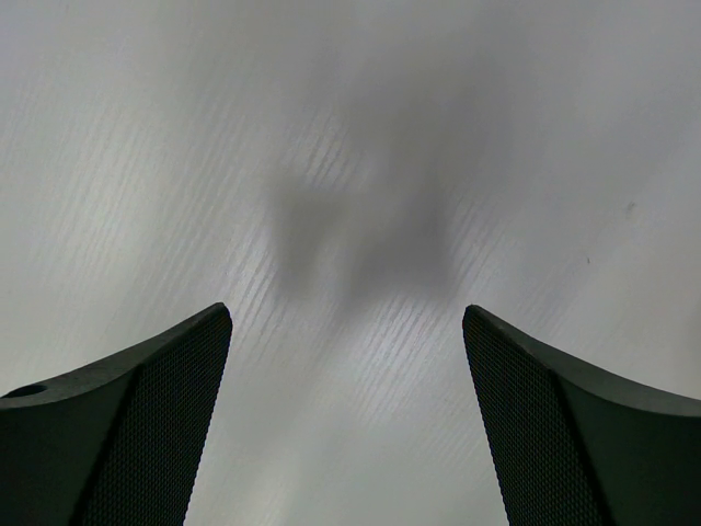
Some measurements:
### Distance from camera to the spot at pixel (519, 500): does it exceed 200 mm? Write 1 for yes and 0 for no.
0

### Depth reading at the spot at pixel (623, 55)? (in millimeters) No need to be exact.
The depth is 171 mm.

### I need the actual distance from the spot at pixel (279, 487) to the spot at pixel (600, 484), not the on-screen one. (in millimeters) No need to be exact.
Roughly 197 mm.

### Please report the distance between the lens and the spot at pixel (279, 487). (in millimeters) No need to be exact.
I'd say 228 mm.

### Depth of the spot at pixel (46, 63) minus depth of the spot at pixel (600, 484)? (in millimeters) No need to be exact.
Around 112 mm, I think.

### what is distance of the spot at pixel (25, 115) to the camera
(in millimeters) No need to be exact.
Roughly 186 mm from the viewpoint.

### Find the distance between the spot at pixel (46, 259) and the camera. (in millimeters) No need to be exact.
Looks like 202 mm.

